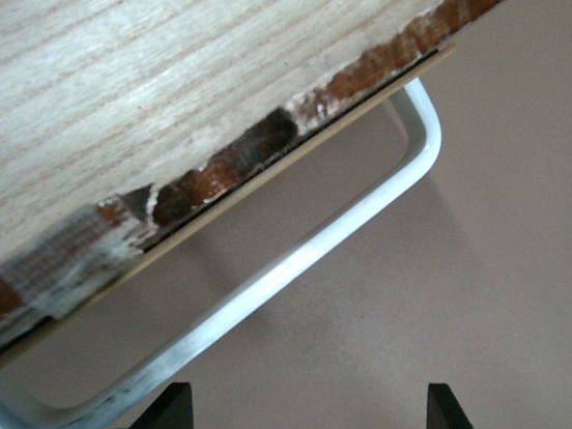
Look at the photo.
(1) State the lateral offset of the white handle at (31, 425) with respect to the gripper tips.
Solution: The TCP must translate sideways to align with the white handle at (31, 425), by 7.3 centimeters left.
